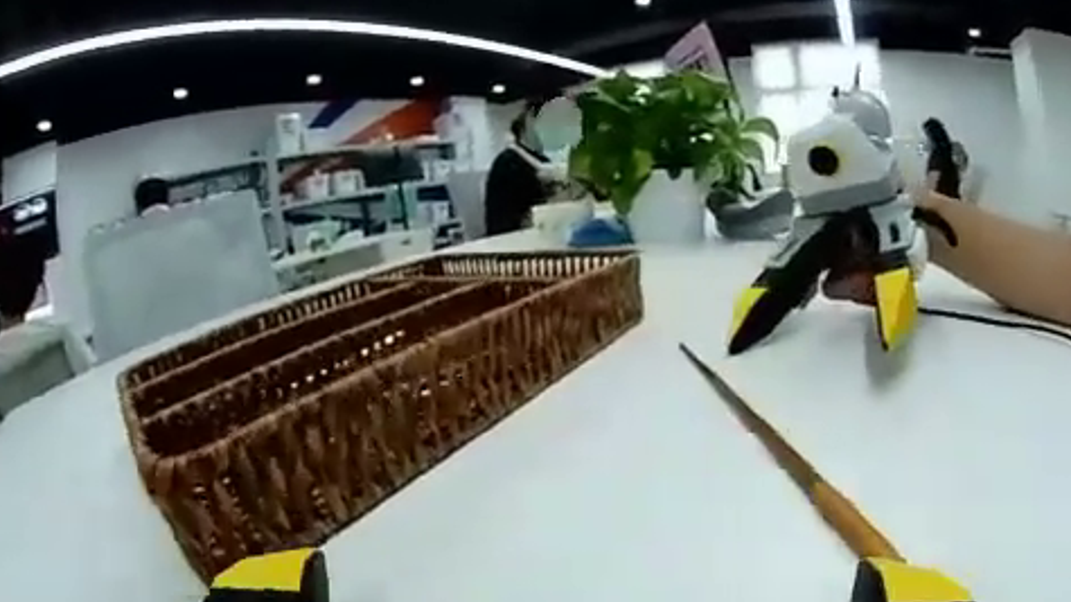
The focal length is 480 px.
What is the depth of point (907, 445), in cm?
15.8
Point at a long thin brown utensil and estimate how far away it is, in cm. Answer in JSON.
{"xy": [853, 526], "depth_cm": 12.0}
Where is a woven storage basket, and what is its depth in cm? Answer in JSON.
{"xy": [278, 429], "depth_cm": 12.8}
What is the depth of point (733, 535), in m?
0.131
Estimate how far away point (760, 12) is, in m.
3.284
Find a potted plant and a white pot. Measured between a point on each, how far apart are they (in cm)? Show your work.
Potted plant: at (673, 136), depth ≈ 69.7 cm
White pot: at (668, 210), depth ≈ 76.3 cm
Offset across the image ≈ 10.7 cm
Depth offset = 76.3 - 69.7 = 6.6 cm
Total distance = √(offset across the image² + depth offset²) = √(10.7² + 6.6²) = 12.6 cm
